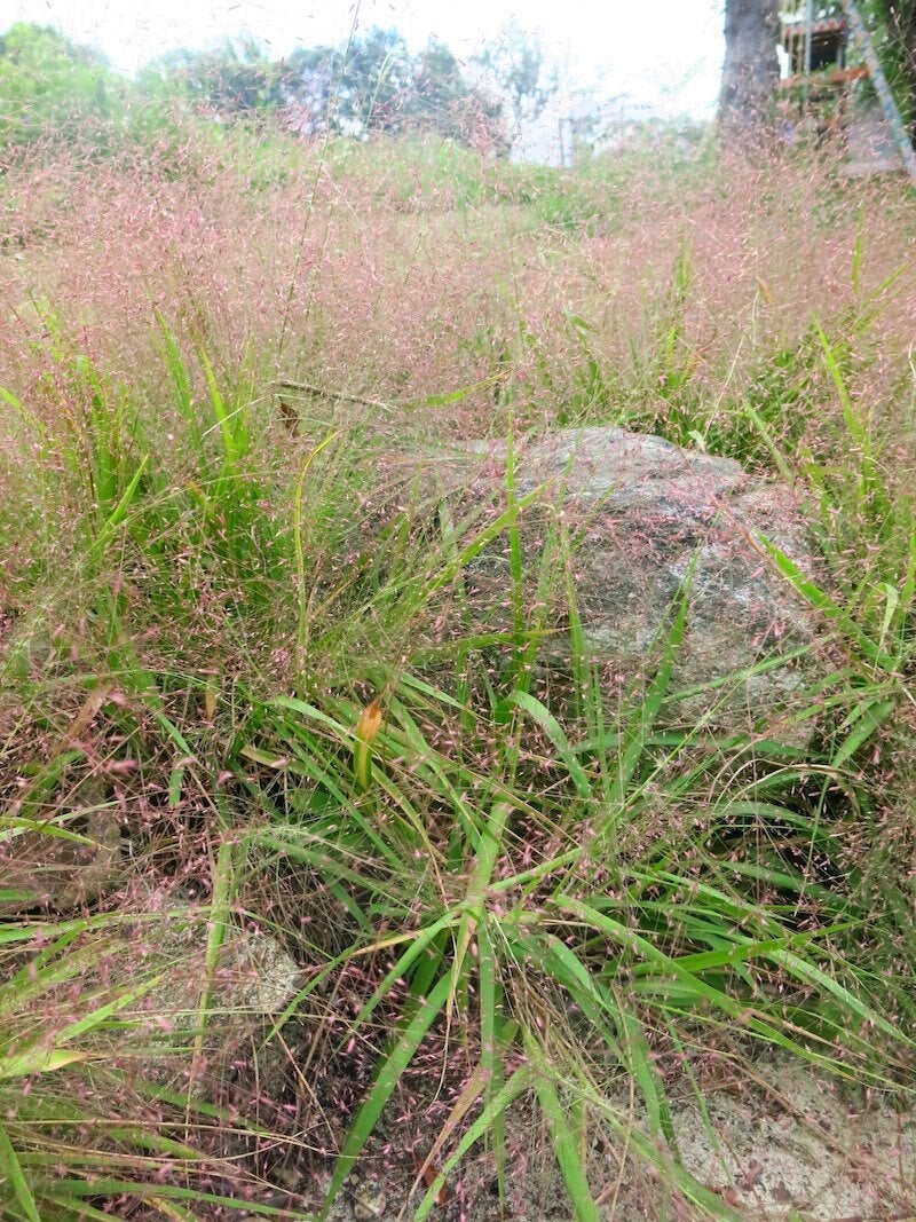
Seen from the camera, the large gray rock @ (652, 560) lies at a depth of 1.5 m.
